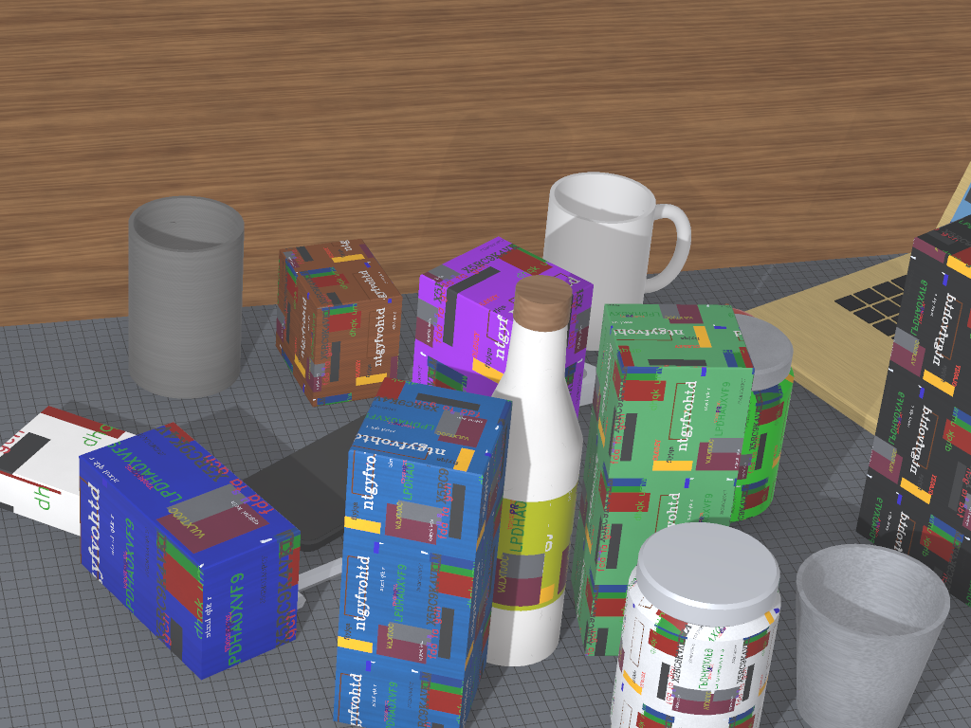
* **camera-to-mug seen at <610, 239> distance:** 5 ft.
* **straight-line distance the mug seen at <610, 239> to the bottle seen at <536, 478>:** 1 ft.
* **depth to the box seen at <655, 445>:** 4 ft.
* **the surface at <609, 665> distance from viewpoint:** 5 ft.
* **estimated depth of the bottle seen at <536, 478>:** 4 ft.
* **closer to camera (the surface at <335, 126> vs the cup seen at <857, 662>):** The cup seen at <857, 662>.
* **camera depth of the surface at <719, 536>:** 4 ft.
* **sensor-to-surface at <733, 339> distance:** 4 ft.
